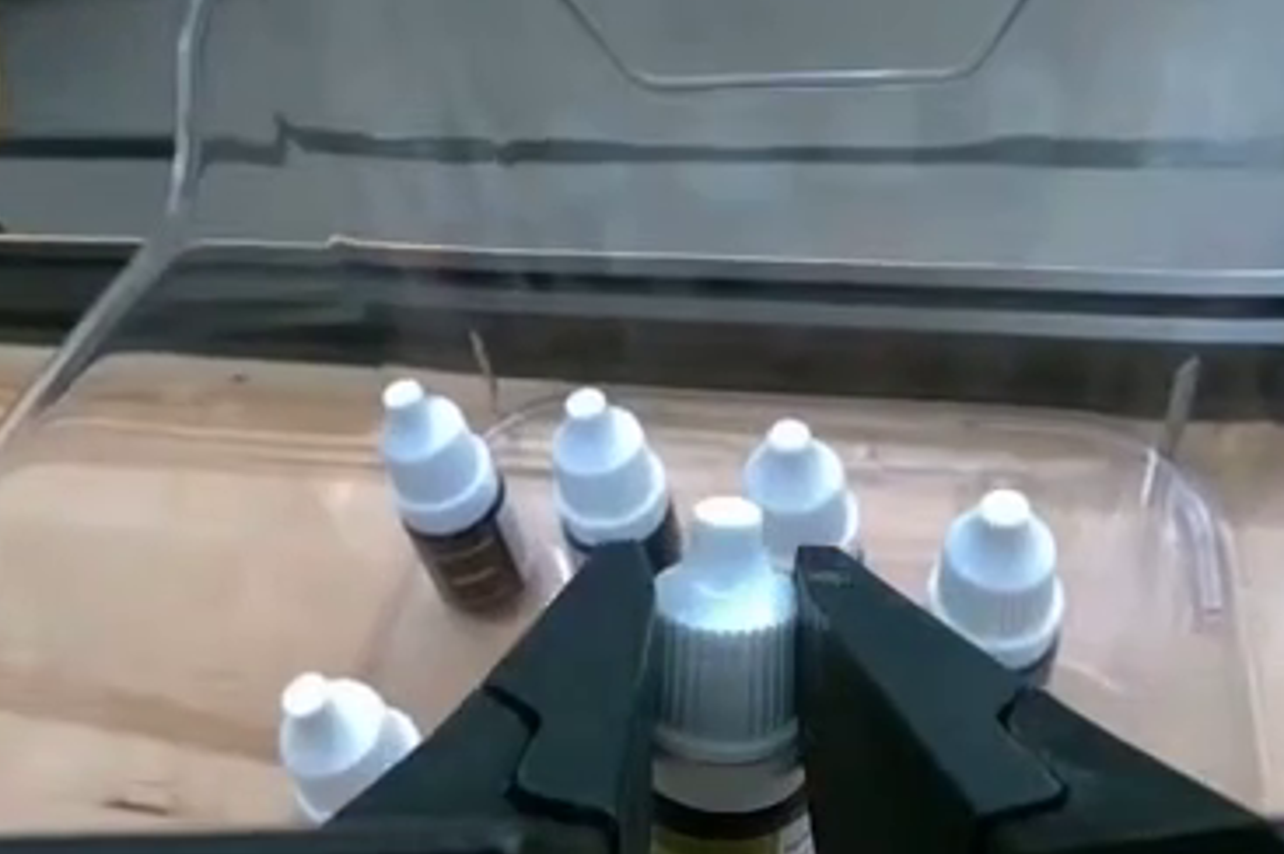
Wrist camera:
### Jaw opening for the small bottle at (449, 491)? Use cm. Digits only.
1.7

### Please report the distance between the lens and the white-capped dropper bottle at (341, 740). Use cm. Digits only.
14.1

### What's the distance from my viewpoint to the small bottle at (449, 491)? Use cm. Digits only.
18.4

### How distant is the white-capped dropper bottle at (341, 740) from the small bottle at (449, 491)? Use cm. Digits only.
5.1

